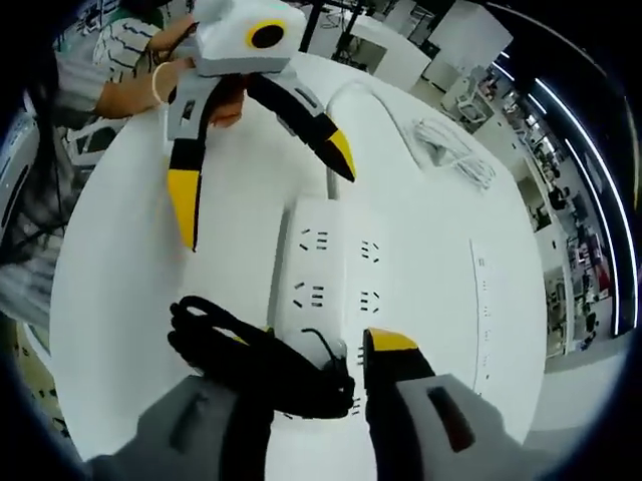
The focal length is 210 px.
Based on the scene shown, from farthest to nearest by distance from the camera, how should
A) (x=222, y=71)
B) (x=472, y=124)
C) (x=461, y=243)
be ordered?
(x=472, y=124) → (x=461, y=243) → (x=222, y=71)

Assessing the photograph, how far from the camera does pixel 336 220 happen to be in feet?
0.595

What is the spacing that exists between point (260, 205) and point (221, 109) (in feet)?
0.335

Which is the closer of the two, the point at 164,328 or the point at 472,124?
the point at 164,328

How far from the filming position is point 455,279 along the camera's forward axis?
25.0 centimetres

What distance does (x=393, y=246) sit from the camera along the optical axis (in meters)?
0.233

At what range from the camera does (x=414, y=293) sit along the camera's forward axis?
0.720 ft

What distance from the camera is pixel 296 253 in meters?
0.165

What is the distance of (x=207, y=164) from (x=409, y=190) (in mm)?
265

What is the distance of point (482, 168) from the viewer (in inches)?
13.61

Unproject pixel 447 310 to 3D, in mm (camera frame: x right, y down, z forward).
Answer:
(166, 92, 227)

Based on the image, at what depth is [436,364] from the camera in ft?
0.636

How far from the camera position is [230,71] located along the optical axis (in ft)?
0.361

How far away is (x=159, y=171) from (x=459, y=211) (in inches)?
17.44

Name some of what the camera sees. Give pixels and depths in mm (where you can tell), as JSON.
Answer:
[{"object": "white power strip", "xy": [326, 271], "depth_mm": 163}, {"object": "bundled white cable", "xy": [451, 150]}, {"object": "long thin white bar", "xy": [483, 311], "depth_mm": 249}]

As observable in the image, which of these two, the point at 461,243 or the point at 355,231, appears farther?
the point at 461,243

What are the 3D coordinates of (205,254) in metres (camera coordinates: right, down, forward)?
(-0.101, 0.013, 0.167)

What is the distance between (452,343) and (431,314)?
0.202 ft
